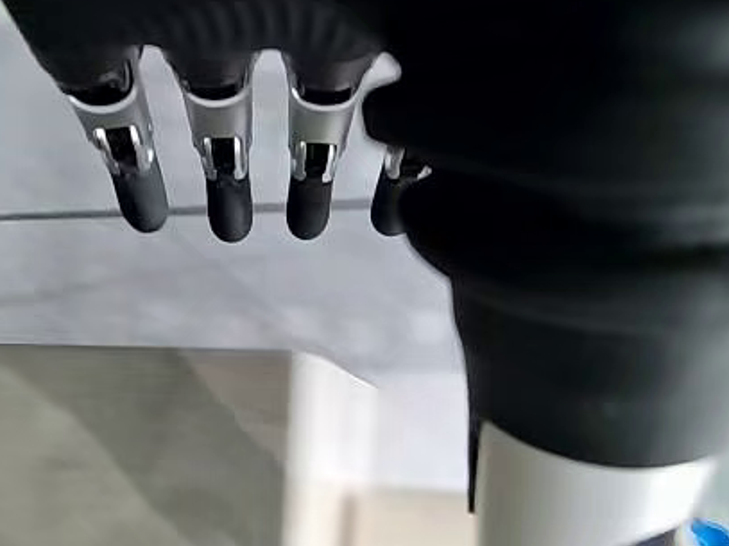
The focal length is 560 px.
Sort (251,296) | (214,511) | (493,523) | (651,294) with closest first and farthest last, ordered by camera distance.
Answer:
(651,294) < (493,523) < (214,511) < (251,296)

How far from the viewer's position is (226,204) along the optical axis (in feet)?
0.547

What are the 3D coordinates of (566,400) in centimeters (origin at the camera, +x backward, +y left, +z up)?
(-7.1, -2.5, -1.6)

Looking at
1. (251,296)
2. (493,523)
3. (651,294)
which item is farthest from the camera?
(251,296)

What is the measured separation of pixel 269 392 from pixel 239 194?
2.37 inches

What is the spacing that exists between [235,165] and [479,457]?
0.107 metres

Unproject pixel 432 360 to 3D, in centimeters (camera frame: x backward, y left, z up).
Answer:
(-59.7, -7.1, -9.5)

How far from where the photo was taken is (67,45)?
0.258 ft

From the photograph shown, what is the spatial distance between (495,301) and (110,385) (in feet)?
0.392

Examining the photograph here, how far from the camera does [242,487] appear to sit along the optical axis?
13.8cm

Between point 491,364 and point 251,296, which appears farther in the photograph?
point 251,296

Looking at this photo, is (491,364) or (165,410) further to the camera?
(165,410)

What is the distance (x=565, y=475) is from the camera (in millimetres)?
77

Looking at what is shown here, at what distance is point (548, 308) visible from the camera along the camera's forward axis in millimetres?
64

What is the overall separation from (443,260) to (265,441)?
0.091m

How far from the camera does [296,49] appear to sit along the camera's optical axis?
7.7cm

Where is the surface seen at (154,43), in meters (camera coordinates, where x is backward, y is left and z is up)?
(-0.077, 0.028, 0.030)

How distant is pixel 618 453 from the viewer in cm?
7.3

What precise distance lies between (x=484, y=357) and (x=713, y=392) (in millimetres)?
26

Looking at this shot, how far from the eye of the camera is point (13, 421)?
14.5cm

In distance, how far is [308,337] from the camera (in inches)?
23.97

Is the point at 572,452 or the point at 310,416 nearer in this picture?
the point at 572,452

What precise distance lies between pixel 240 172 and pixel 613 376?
12.1 centimetres
